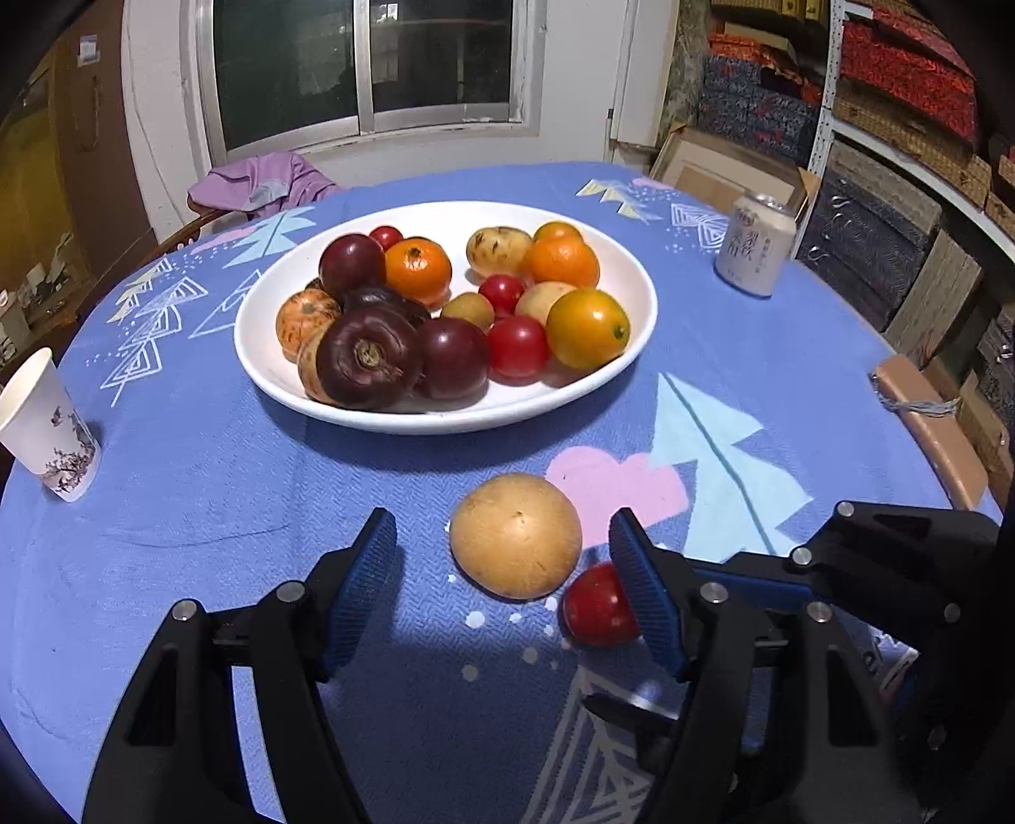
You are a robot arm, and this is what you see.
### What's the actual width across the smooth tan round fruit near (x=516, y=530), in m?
0.04 meters

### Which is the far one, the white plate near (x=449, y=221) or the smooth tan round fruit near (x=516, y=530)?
the white plate

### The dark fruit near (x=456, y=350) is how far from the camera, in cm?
16 centimeters

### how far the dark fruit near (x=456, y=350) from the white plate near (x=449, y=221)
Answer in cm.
20 centimeters

